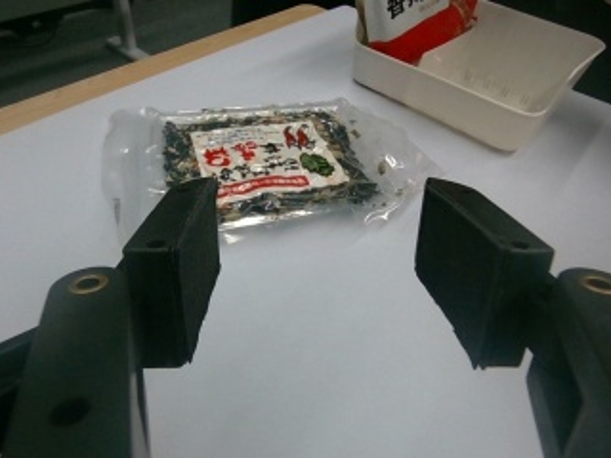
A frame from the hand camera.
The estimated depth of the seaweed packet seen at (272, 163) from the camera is 35.7 cm.
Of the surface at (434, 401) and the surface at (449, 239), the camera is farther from the surface at (434, 401).
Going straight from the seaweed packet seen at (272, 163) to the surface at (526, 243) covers 29.2 cm.
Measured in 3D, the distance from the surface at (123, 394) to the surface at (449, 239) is 7.4 cm.
